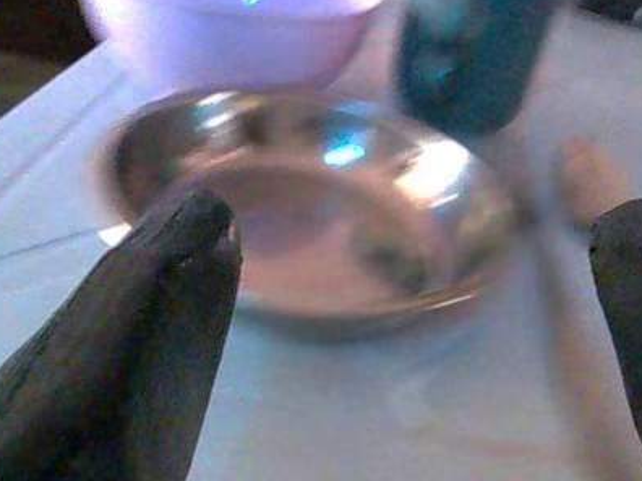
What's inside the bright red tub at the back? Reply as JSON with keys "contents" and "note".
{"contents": null, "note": "The tub at the back is pale purple, not bright red, and its inside isn't visible."}

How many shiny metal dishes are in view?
Just one

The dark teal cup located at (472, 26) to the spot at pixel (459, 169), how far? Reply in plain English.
8.0 centimeters or so.

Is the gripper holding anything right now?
No, nothing between the fingers

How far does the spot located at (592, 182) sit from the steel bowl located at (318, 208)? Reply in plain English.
About 14.6 centimeters.

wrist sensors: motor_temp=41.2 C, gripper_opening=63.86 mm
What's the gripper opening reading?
63.86 mm

